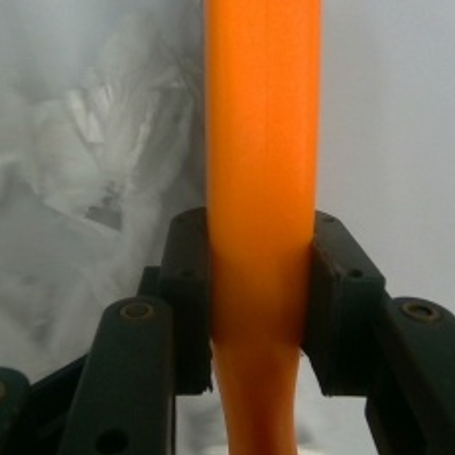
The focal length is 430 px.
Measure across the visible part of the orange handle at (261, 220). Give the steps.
True span ≈ 2.1 cm
Opposite edges: (209, 220), (312, 220)
Apparent span = 312 - 209 = 103 px
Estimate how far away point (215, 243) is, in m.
0.090
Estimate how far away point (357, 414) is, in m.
0.172
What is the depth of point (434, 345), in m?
0.063
